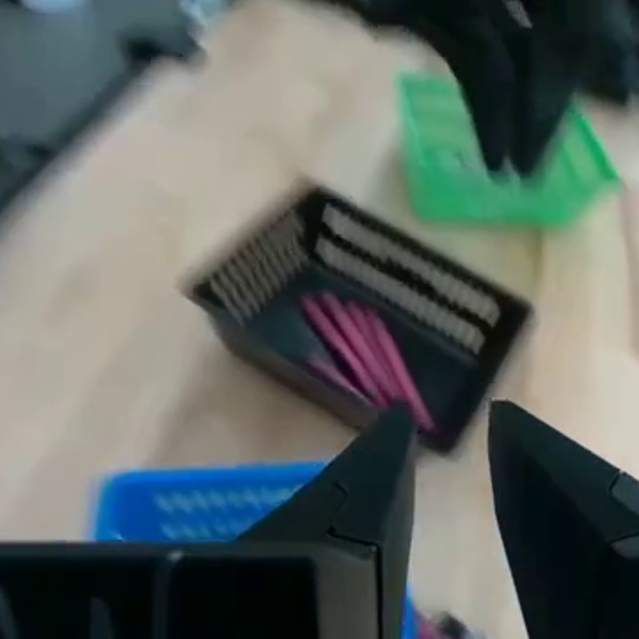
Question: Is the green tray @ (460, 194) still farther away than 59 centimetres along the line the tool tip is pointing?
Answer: Nope.

